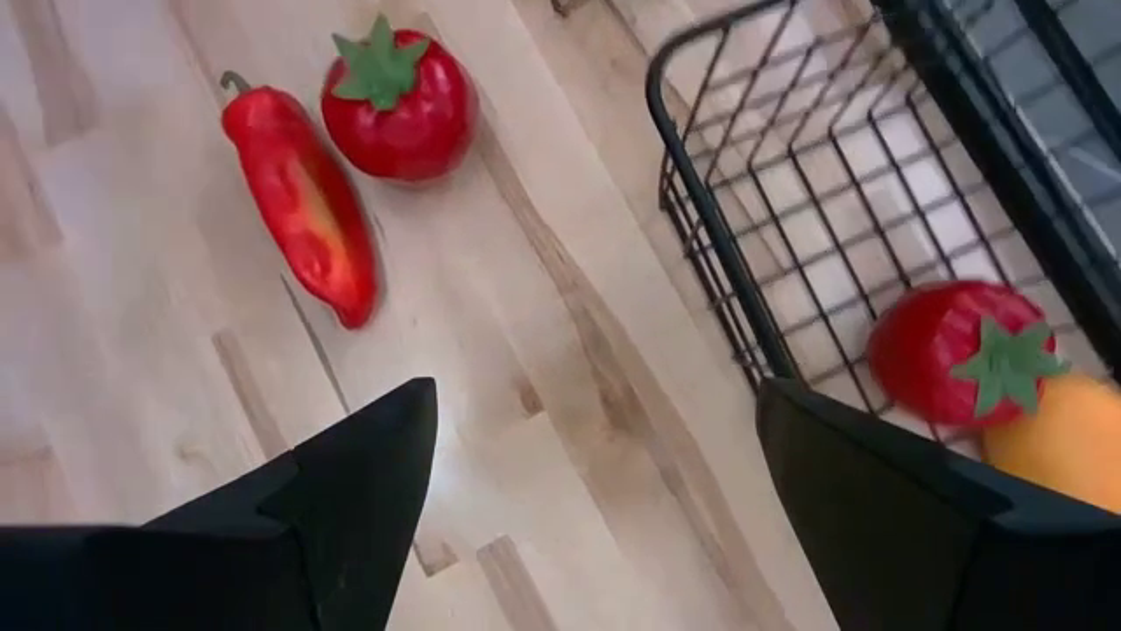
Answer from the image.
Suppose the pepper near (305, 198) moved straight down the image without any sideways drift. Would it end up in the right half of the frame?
no
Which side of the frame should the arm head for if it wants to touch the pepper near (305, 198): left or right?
left
